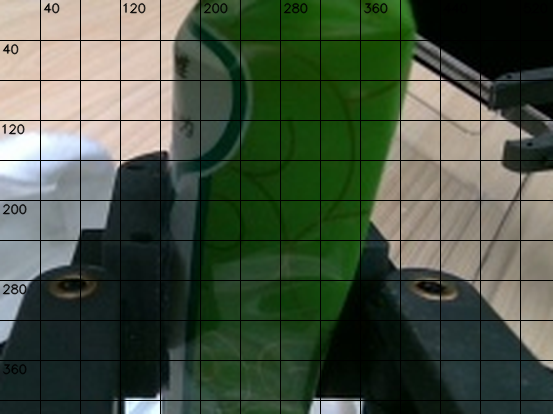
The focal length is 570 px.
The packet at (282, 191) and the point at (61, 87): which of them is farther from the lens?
point at (61, 87)
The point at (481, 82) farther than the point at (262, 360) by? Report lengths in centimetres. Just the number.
35.2
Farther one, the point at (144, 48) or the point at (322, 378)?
point at (144, 48)
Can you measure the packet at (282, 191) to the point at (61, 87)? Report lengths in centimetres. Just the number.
35.6
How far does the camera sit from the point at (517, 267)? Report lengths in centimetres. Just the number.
44.3
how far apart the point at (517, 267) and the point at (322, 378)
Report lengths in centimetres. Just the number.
38.8
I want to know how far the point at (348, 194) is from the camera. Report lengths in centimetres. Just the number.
7.0
